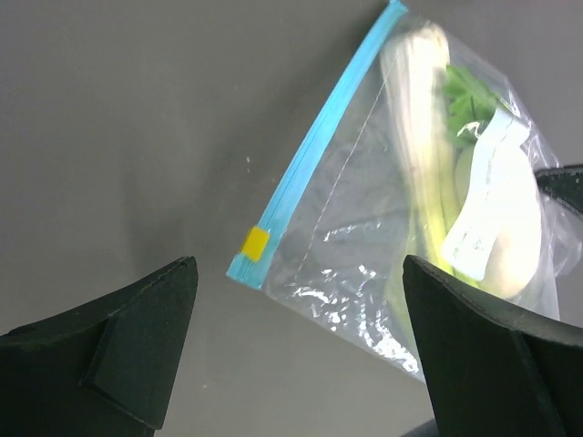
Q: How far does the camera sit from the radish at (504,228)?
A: 9.9 in
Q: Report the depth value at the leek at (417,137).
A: 10.1 in
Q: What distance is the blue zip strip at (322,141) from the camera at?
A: 7.8 in
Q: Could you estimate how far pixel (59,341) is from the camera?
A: 2.5 in
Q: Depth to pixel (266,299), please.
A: 9.1 in
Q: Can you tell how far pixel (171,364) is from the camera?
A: 4.7 in
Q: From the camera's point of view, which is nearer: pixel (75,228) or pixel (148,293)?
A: Pixel (148,293)
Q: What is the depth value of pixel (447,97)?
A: 10.0 in
